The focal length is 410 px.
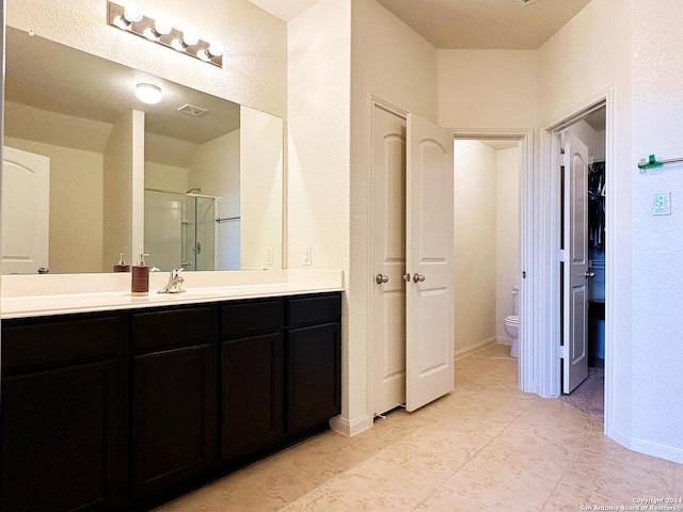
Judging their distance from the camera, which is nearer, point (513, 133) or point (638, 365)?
point (638, 365)

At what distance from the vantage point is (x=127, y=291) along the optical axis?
2.06 metres

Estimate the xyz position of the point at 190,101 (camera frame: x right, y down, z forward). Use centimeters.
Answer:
(-87, -89, 236)

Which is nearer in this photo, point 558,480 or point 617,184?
point 558,480

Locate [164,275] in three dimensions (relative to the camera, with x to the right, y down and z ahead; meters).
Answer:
(-0.96, 0.11, 2.21)

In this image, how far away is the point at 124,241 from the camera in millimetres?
2082

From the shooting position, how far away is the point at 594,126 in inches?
167

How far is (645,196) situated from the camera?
2229mm

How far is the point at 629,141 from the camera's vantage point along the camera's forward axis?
232 centimetres

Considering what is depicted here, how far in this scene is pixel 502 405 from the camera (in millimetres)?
2906

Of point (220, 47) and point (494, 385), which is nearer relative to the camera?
point (220, 47)

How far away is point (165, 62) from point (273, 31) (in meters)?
0.85

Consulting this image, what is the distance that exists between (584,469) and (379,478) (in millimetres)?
1028

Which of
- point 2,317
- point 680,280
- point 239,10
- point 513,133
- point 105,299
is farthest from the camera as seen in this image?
point 513,133

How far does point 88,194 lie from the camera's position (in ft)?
6.46

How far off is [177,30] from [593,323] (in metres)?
4.36

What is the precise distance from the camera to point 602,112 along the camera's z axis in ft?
12.6

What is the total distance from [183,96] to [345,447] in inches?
85.9

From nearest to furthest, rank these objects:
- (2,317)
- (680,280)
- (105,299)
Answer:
(2,317) → (105,299) → (680,280)

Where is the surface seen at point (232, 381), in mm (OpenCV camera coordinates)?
(-515, 591, 1922)

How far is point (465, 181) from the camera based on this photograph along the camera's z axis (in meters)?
4.50

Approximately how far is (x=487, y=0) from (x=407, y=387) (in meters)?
2.58

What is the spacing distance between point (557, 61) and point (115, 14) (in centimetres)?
288
